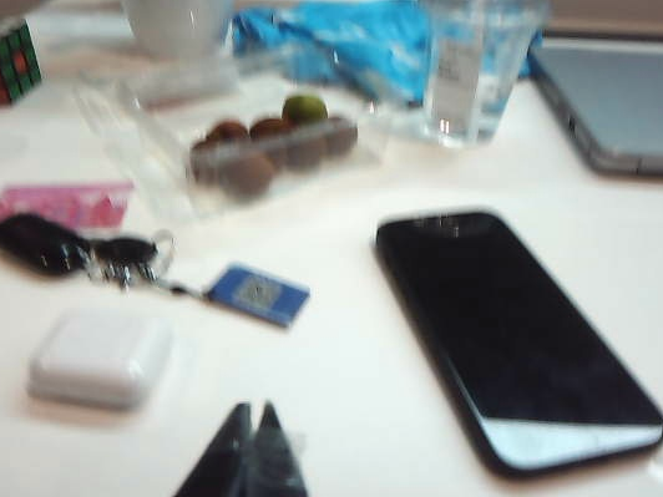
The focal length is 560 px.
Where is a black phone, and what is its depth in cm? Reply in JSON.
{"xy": [510, 335], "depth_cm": 27.2}
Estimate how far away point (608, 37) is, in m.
0.696
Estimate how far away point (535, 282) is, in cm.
30.4
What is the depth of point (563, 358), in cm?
26.2
